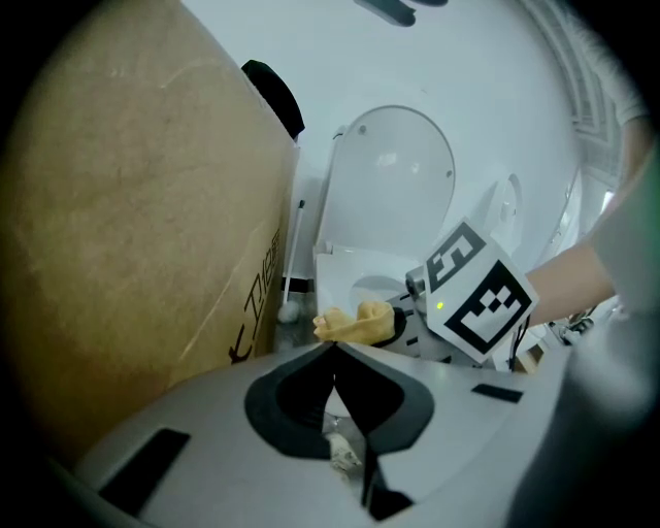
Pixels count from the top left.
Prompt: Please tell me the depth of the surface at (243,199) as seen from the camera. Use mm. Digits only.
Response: 115

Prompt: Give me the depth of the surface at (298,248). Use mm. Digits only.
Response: 664

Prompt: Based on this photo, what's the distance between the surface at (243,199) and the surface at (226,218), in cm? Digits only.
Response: 3.3

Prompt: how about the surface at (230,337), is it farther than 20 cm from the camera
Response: No.

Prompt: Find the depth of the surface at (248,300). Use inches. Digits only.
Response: 6.8

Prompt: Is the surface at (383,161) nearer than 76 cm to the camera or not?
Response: Yes.

